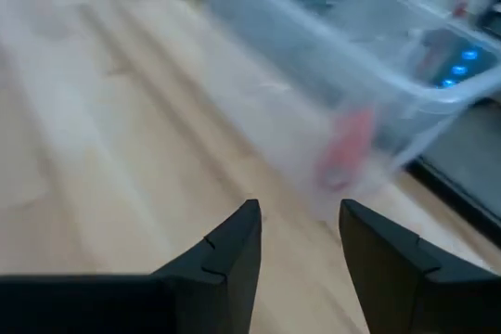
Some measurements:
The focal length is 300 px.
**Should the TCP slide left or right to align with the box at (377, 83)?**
Right.

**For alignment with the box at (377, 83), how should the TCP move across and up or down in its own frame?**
Right 1.9 in, then up 1.5 in.

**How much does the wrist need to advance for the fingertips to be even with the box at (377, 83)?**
3.2 in.

